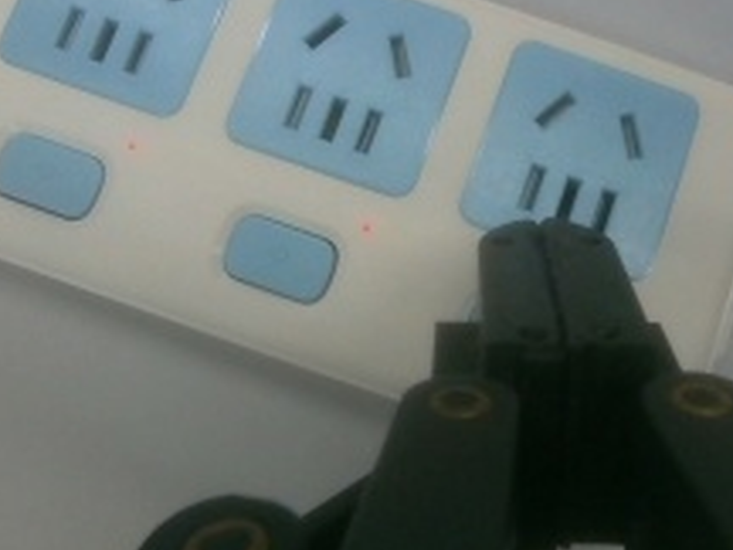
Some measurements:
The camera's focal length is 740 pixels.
Input: The spot at pixel <714, 460> is how far from the camera?
Output: 59 mm
Input: Check if the spot at pixel <327, 151> is closer to camera than the spot at pixel <11, 487>. Yes or no?
Output: yes
Input: In this picture, how far from the camera is the spot at pixel <554, 483>?
Output: 78 mm
Input: Verify: the spot at pixel <548, 300> has smaller depth from the camera than the strip at <266, 130>. Yes or no?
Output: yes
Input: Which has the larger distance to the camera, the spot at pixel <629, 252> or the spot at pixel <279, 381>?
Output: the spot at pixel <279, 381>
Input: Could you work out the distance between the spot at pixel <714, 460> and the strip at <266, 130>?
Output: 91 mm
